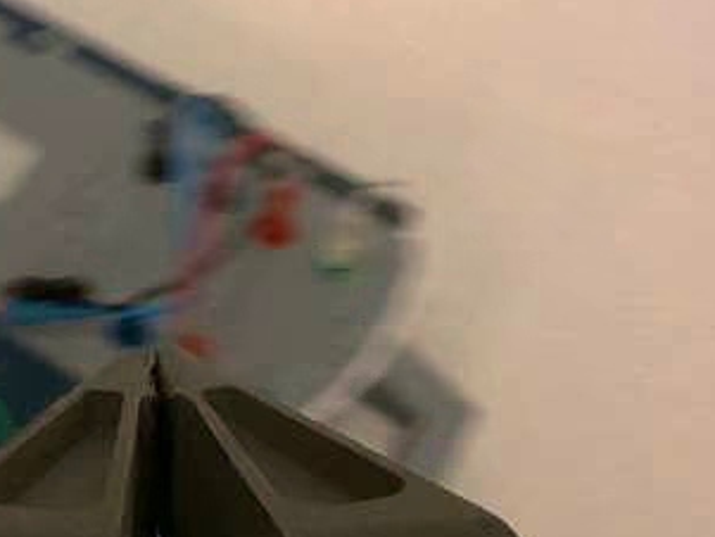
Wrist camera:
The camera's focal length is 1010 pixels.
Question: does the surface at (364, 528) sit further than 0.04 meters away from the lens
Answer: yes

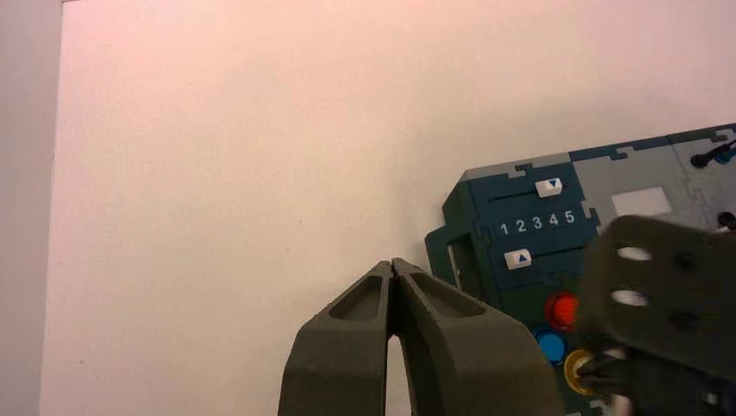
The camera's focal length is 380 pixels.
Question: does the surface at (125, 39) sit further than 0.8 meters away from the lens
Answer: no

